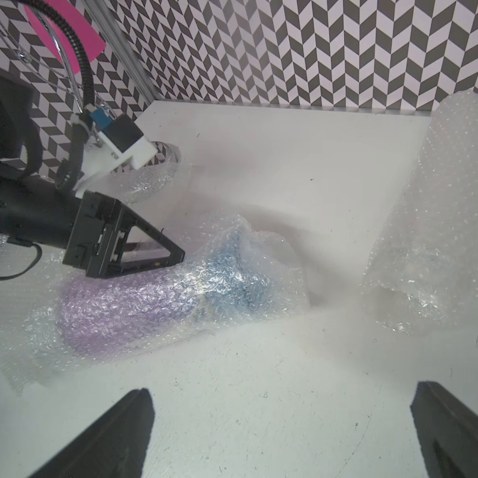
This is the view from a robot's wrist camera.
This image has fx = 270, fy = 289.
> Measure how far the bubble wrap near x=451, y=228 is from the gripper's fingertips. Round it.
About 23 cm.
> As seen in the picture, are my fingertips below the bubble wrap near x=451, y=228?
Yes.
